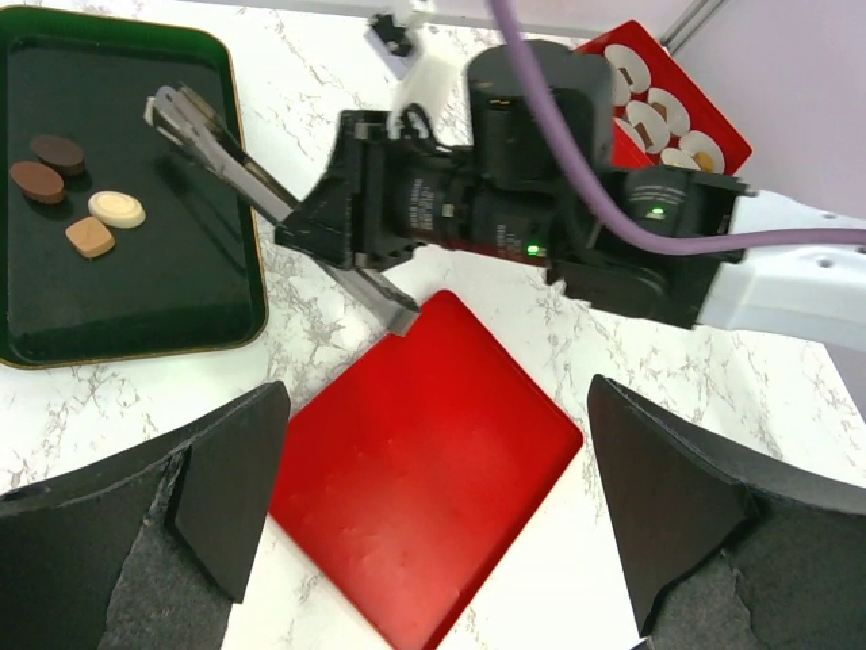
Operator: Measure the width of the chocolate at <41, 183> from the image.
Robot: 2.8 cm.
Operator: Report the depth value at the red box at <669, 77>.
Robot: 72.4 cm.
Operator: Between the green tray at <179, 287> and the chocolate at <41, 183>, what's the distance?
Robot: 12.0 cm.
